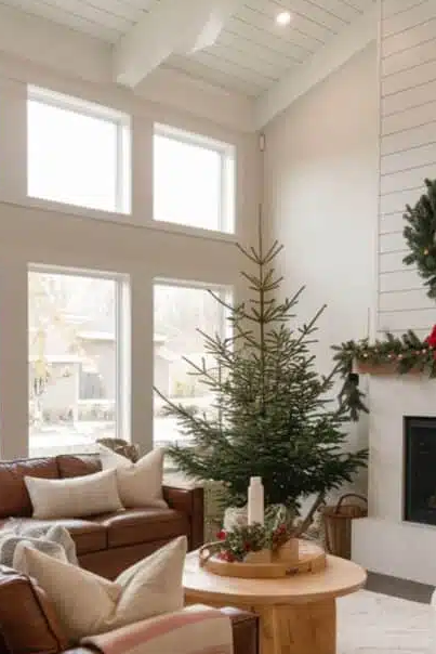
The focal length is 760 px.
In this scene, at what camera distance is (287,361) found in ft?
19.4

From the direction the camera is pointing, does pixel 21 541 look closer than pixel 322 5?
Yes

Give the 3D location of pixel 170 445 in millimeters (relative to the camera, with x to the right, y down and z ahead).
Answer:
(-420, 1052, 6680)

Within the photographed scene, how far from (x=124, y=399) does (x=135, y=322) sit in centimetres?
68

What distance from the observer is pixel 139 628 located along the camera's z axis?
226 cm

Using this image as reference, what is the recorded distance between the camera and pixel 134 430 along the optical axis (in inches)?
264

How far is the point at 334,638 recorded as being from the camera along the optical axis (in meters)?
3.76

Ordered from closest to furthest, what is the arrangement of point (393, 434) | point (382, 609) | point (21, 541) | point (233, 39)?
point (21, 541) → point (382, 609) → point (393, 434) → point (233, 39)

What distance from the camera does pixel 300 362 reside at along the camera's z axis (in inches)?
245

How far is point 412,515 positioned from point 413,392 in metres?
0.93

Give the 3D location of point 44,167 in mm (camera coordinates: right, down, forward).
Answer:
(-1390, -1274, 6407)

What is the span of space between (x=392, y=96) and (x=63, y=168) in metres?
2.72

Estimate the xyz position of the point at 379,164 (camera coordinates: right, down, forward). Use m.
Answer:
(1.29, -1.29, 6.11)

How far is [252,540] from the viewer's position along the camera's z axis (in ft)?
12.2

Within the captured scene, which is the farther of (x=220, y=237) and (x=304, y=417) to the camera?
(x=220, y=237)

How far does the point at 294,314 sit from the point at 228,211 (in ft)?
4.15

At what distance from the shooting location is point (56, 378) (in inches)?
250

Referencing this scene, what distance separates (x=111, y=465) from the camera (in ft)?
19.2

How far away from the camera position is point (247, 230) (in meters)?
7.67

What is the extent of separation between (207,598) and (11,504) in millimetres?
2436

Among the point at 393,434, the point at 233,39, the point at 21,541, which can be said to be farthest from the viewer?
the point at 233,39

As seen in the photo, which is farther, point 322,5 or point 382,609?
point 322,5

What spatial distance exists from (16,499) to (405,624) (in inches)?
110
